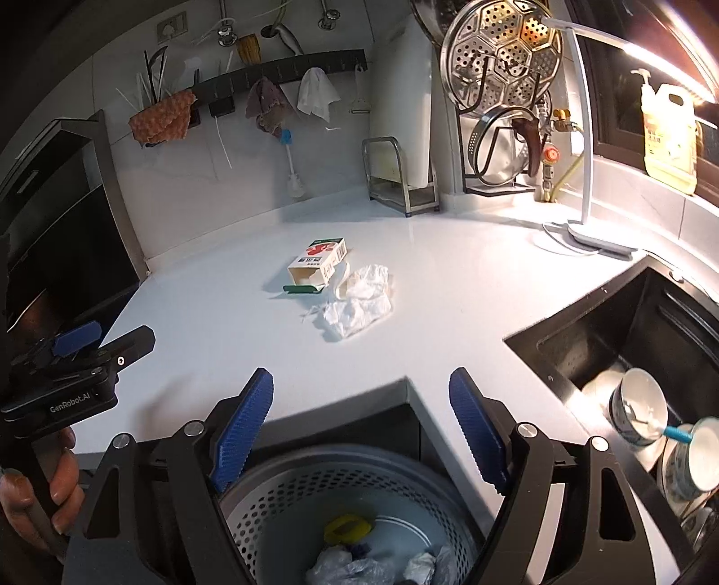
Question: Along the viewing direction, how far away is the crumpled white plastic wrapper located at (x=357, y=303)?
Answer: approx. 0.303m

Question: Nearer to camera: the metal rack located at (x=400, y=180), or the white counter located at (x=449, y=292)?
Answer: the white counter

Question: Quick one: depth of the small opened carton located at (x=317, y=265)?
Answer: approx. 0.356m

Question: Compared with the surface at (x=228, y=168), is the perforated grey bin located at (x=287, y=508) closer to the camera? Write 1 for yes and 0 for no.
Answer: 1

Question: Give me the range from the camera to the white desk lamp located at (x=579, y=234).
Answer: approx. 0.339m

Question: depth from camera for the yellow scrap located at (x=348, y=527)
Answer: approx. 0.326m

Question: Depth-wise, the surface at (x=396, y=435) or the surface at (x=485, y=91): which comes first?
Answer: the surface at (x=396, y=435)

